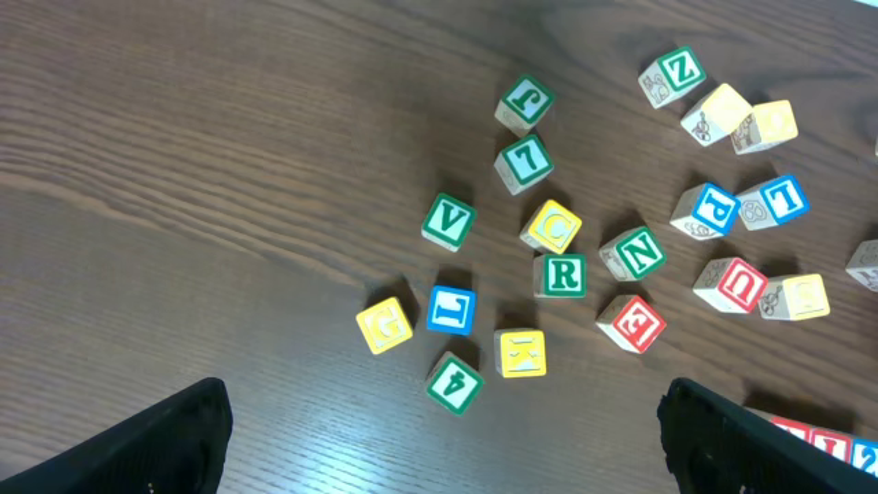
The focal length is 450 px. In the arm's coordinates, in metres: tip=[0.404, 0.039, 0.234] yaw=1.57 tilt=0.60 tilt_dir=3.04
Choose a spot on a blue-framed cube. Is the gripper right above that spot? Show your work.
Blue-framed cube: at (453, 301)
Going straight down, the gripper lands at: (418, 338)
Error right in the image ≈ 0.022 m
Error up in the image ≈ 0.027 m
Image right, in the arm's axes = (cos(yaw), sin(yaw)) = (cos(1.57), sin(1.57)) = (0.001, 1.000)
Image up, in the arm's axes = (-sin(yaw), cos(yaw)) = (-1.000, 0.001)
Move = error right * image right + error up * image up = 0.022 * (0.001, 1.000) + 0.027 * (-1.000, 0.001) = (-0.027, 0.022) m
Goal = tip + move = (0.404, 0.039) + (-0.027, 0.022) = (0.377, 0.061) m
Distance to move = sqrt((-0.027)^2 + 0.022^2) = 0.035 m
Lined up (within 0.02 m)? 0.035 >= 0.02, so no
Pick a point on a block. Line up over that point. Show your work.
Block: at (675, 74)
Going straight down, the gripper lands at: (418, 338)
Error right in the image ≈ 0.190 m
Error up in the image ≈ 0.199 m
Image right, in the arm's axes = (cos(yaw), sin(yaw)) = (cos(1.57), sin(1.57)) = (0.001, 1.000)
Image up, in the arm's axes = (-sin(yaw), cos(yaw)) = (-1.000, 0.001)
Move = error right * image right + error up * image up = 0.190 * (0.001, 1.000) + 0.199 * (-1.000, 0.001) = (-0.199, 0.190) m
Goal = tip + move = (0.404, 0.039) + (-0.199, 0.190) = (0.205, 0.229) m
Distance to move = sqrt((-0.199)^2 + 0.190^2) = 0.275 m
Lined up already (within 0.02 m)? 0.275 >= 0.02, so no
